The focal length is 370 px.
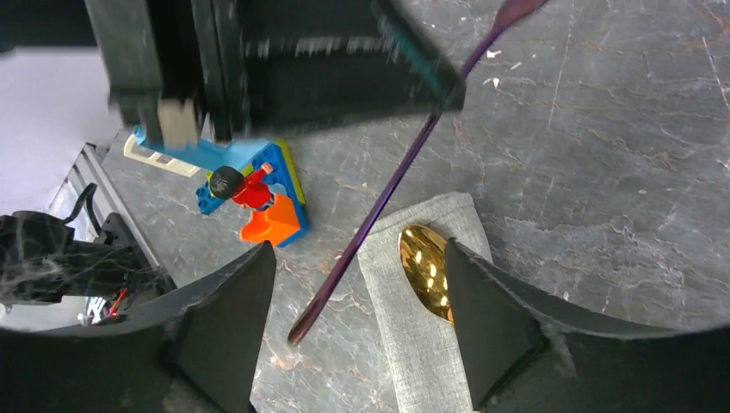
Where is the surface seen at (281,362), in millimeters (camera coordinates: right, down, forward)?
(-70, 131, 315)

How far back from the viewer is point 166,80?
0.277ft

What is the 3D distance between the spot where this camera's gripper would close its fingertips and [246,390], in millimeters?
63

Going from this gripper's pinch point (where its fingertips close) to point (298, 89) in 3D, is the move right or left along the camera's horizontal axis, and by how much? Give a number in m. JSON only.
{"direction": "left", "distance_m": 0.018}

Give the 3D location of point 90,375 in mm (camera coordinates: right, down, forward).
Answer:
(-39, 24, 53)

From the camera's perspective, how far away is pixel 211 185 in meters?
0.289

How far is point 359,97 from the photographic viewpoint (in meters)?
0.119

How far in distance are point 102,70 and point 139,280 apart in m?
0.384

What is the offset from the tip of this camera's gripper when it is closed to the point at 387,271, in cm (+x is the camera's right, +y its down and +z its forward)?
(1.9, 2.8, 11.3)

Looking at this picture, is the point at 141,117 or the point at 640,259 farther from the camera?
the point at 640,259

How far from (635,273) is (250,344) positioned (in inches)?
8.16

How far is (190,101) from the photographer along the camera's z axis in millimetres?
89

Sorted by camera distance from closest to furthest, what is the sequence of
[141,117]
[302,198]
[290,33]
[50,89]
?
[141,117] < [290,33] < [302,198] < [50,89]

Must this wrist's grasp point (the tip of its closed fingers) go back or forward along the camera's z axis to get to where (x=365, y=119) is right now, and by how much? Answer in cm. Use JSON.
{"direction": "back", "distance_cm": 2.8}

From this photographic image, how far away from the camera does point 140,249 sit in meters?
0.465

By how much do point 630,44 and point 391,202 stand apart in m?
0.189

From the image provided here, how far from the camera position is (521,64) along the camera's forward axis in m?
0.269

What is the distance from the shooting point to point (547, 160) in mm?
244

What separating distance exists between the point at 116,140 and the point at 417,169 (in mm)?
529

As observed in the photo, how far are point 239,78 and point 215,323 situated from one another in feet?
0.201

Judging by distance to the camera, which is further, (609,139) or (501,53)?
(501,53)

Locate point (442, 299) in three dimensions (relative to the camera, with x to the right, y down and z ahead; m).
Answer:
(0.049, 0.057, 0.228)

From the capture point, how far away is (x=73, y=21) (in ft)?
0.296

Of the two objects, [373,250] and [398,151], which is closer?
[373,250]

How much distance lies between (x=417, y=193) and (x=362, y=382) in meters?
0.147

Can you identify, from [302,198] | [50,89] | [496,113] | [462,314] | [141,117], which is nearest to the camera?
[141,117]

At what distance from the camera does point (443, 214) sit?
0.789 feet
